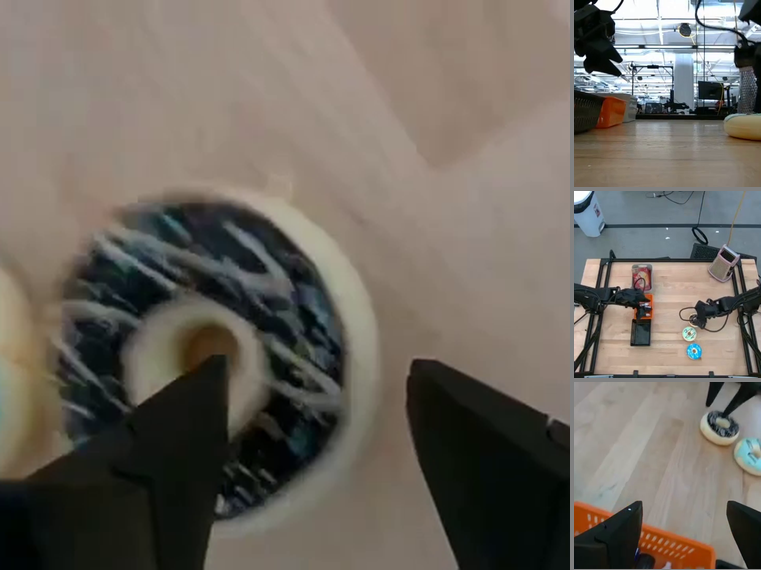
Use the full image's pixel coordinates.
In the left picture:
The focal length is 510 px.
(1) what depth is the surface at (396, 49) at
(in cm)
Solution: I'd say 14.1 cm.
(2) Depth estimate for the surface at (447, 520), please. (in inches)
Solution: It's roughly 3.5 in from the lens.
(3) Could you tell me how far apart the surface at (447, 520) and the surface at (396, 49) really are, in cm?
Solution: Close to 11.7 cm.
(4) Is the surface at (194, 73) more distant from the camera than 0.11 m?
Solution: yes
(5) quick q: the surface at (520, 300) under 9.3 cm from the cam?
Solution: no
